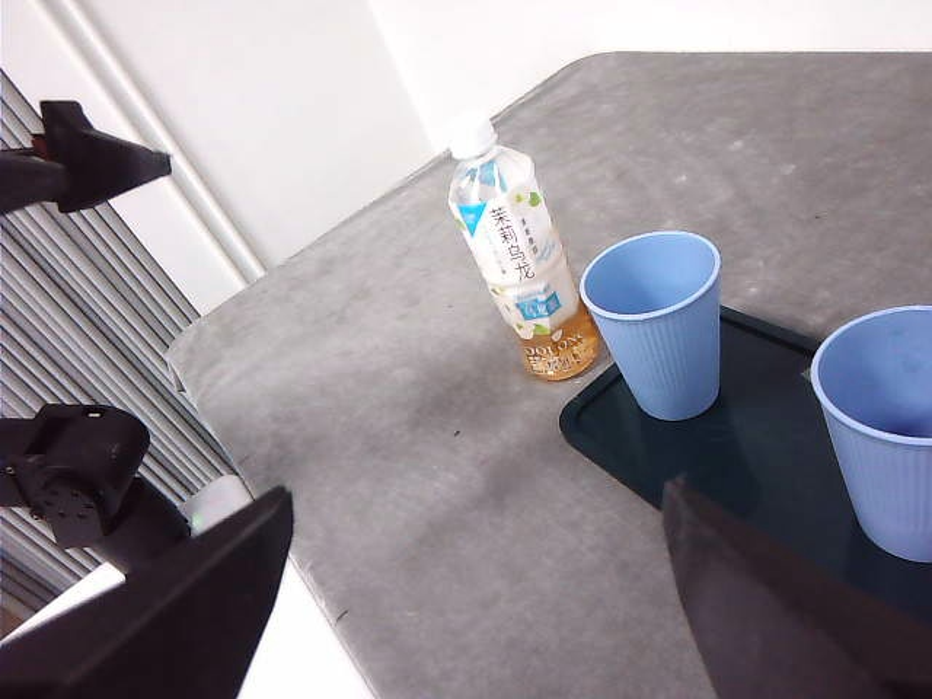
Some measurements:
Q1. Quick check: width of the bottle?
A1. About 0.057 m.

Q2. How wide is the blue cup near (648, 290), so I know how far to open the claw?
A2. Around 0.071 m, I'd say.

Q3. Estimate the actual length of the blue cup near (648, 290).
A3. Looks like 0.119 m.

Q4. How far from the bottle near (497, 200) is the tray near (755, 452)?
A4. Around 0.220 m.

Q5. How far away from the viewer does the blue cup near (648, 290) sit?
A5. I'd say 0.438 m.

